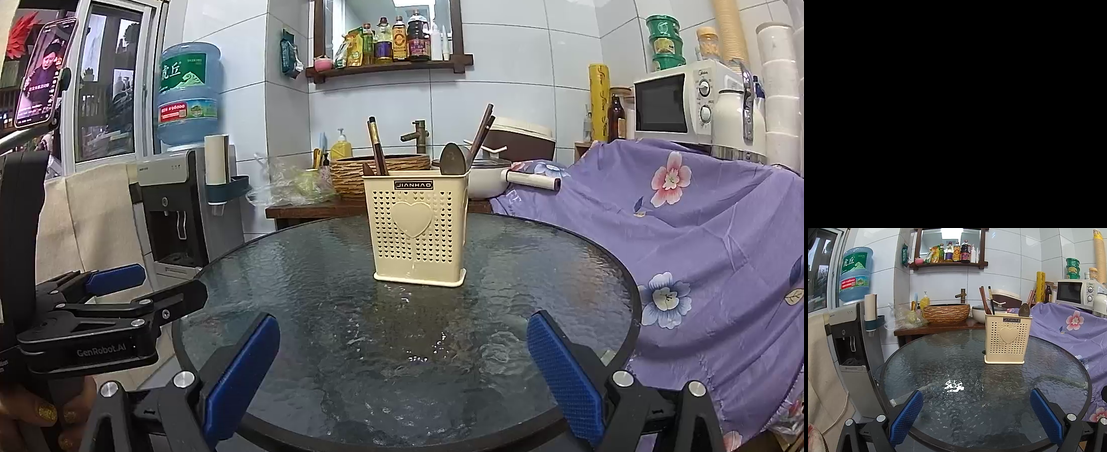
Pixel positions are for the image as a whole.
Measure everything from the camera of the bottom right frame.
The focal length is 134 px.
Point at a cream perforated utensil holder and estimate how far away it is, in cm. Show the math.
Position in the image: (1008, 340)
Endpoints: (985, 337), (1028, 339)
Apparent size = √((1028 - 985)² + (339 - 337)²) = 43 px
Actual size ≈ 13.4 cm
Depth = focal length × actual size / apparent size = 134 × 13.4 / 43 = 41.8 cm
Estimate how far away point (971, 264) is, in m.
1.083
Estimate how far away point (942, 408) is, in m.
0.250
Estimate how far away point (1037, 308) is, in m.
1.177
